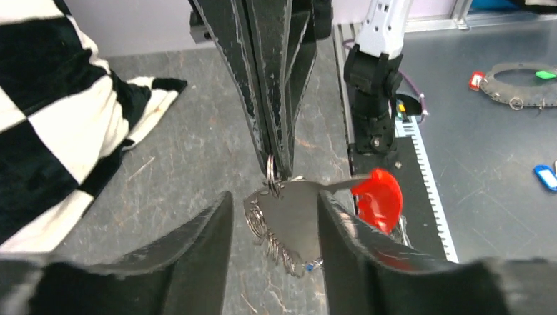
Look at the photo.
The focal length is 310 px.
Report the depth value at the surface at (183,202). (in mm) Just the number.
532
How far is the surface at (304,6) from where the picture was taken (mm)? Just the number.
144
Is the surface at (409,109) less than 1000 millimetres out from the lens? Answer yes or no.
Yes
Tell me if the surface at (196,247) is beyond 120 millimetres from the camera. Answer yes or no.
No
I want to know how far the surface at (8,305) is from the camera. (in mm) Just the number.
30
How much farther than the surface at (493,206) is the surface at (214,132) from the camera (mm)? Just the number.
156
